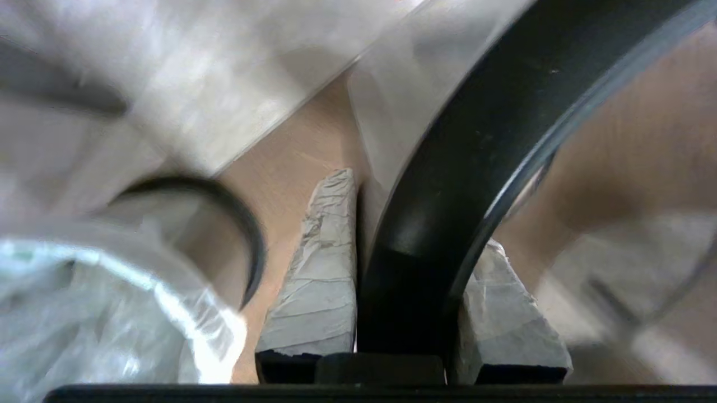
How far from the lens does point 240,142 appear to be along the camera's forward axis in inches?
20.17

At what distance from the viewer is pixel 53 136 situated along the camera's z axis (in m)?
0.469

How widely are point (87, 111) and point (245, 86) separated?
8.20 inches

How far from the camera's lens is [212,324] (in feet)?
0.844

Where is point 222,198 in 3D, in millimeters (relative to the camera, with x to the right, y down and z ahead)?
(-197, -5, 512)

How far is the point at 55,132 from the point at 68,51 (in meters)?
0.107

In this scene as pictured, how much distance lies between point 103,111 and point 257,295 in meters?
0.329

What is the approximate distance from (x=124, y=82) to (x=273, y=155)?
0.214m

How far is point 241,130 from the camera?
0.510 meters

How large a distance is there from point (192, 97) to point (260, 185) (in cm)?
15.1

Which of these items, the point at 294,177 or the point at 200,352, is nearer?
the point at 200,352

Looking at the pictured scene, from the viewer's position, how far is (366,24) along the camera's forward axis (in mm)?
524

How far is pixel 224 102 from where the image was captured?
0.501m

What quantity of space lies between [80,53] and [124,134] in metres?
0.113

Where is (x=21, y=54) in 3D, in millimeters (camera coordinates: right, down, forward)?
(-429, -187, 451)

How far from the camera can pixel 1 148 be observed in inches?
18.10

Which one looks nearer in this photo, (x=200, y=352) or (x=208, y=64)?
(x=200, y=352)

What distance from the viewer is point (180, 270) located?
0.248m

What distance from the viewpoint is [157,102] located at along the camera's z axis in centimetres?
48.4

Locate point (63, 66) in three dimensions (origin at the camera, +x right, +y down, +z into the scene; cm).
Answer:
(-38.5, -17.6, 46.1)

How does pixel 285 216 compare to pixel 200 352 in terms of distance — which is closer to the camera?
pixel 200 352
